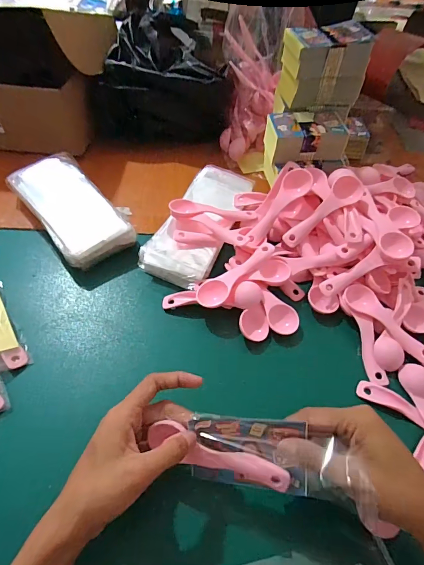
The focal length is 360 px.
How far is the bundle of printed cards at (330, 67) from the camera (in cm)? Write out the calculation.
Edges: (281, 60), (369, 60)
Real size: about 11.6 cm
Apparent size = 369 - 281 = 88 px
Depth = focal length * real size / apparent size = 360 * 11.6 / 88 = 47.5 cm
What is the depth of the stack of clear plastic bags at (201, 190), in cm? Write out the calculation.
Edges: (221, 168), (165, 281)
Real size: about 16.8 cm
Apparent size = sqrt((221 - 165)^2 + (281 - 168)^2) = 126 px
Depth = focal length * real size / apparent size = 360 * 16.8 / 126 = 48.0 cm
